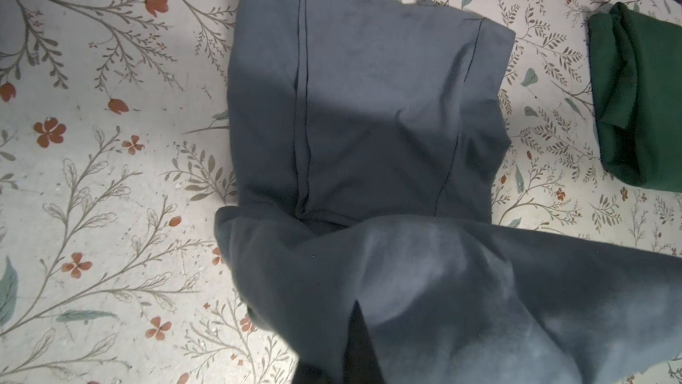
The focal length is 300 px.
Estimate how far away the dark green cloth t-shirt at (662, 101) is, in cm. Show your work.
True span ≈ 21.6 cm
Edge pixels: (652, 18), (673, 191)
Apparent span = √((673 − 652)² + (191 − 18)²) = 174 px
Distance from the camera = focal length × true span ÷ apparent span = 300 × 21.6 ÷ 174 = 37.2 cm
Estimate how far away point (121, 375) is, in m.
0.18
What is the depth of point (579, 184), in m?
0.36
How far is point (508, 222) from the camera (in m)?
0.31
